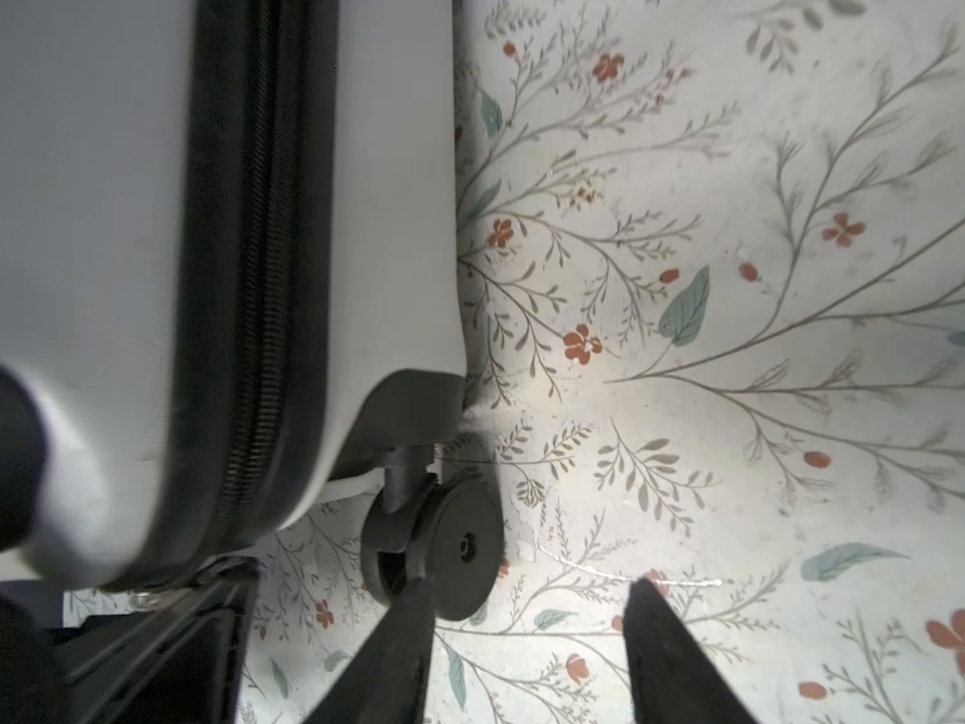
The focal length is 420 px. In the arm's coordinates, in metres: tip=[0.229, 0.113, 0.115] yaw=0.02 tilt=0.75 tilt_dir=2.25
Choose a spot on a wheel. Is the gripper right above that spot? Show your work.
Wheel: pixel (466, 549)
Going straight down, the gripper lands at: (643, 508)
Error right in the image ≈ -0.071 m
Error up in the image ≈ -0.018 m
Image right, in the arm's axes = (cos(yaw), sin(yaw)) = (cos(0.02), sin(0.02)) = (1.000, 0.020)
Image up, in the arm's axes = (-sin(yaw), cos(yaw)) = (-0.020, 1.000)
Move = error right × image right + error up × image up = -0.071 × (1.000, 0.020) + (-0.018) × (-0.020, 1.000) = (-0.071, -0.019) m
Goal = tip + move = (0.229, 0.113) + (-0.071, -0.019) = (0.158, 0.094) m
Distance to move = √((-0.071)² + (-0.019)²) = 0.073 m
Lined up (within 0.02 m)? 0.073 ≥ 0.02, so no
